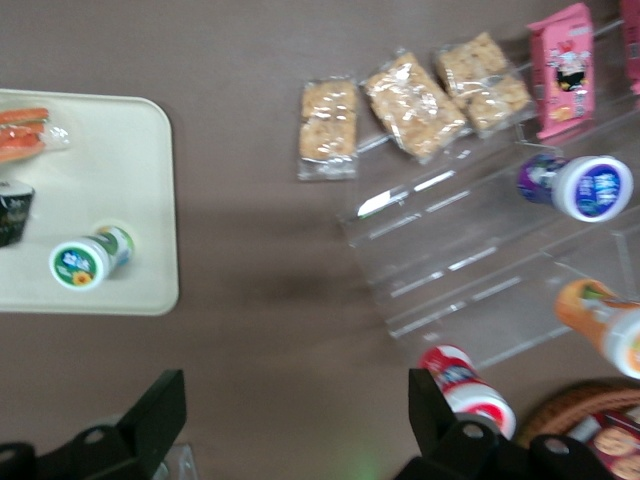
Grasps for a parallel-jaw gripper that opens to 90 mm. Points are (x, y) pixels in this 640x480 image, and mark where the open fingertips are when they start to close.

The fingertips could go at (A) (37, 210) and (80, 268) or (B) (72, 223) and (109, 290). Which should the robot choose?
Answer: B

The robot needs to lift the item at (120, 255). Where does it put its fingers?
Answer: [[70, 229], [112, 285]]

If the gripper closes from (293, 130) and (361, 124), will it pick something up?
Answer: Yes

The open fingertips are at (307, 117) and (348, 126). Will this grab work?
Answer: No

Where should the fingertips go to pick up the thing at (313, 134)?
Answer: [[291, 127], [362, 128]]

